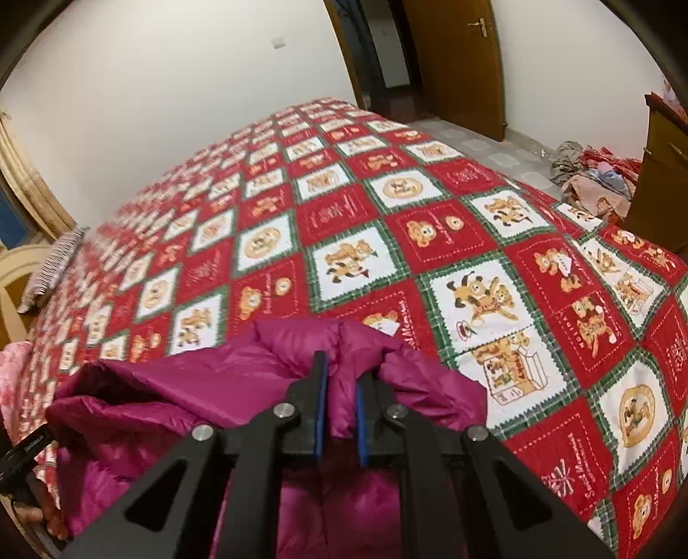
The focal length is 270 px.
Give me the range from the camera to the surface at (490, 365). 16.2 cm from the camera.
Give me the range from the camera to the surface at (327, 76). 146.7 cm from the camera.
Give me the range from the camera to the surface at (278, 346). 15.4 cm from the camera.
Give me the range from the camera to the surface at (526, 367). 15.0 cm from the camera.
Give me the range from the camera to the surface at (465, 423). 10.4 cm from the camera.
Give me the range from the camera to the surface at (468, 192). 29.2 cm from the camera.
